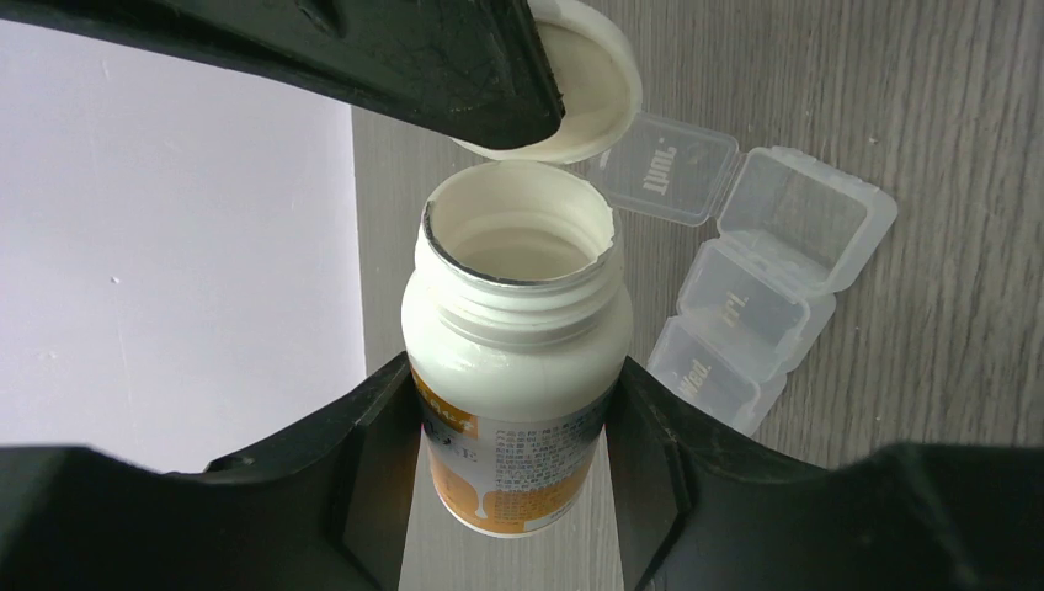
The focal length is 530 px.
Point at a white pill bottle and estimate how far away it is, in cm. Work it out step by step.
Pixel: (516, 301)
Edges: (414, 264), (622, 271)
Size in pixels = sqrt((622 - 414)^2 + (271 - 264)^2) = 208 px
True size: about 3.8 cm
Depth = focal length * true size / size in pixels = 530 * 3.8 / 208 = 9.7 cm
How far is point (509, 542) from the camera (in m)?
0.349
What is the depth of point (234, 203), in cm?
56.2
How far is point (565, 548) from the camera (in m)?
0.290
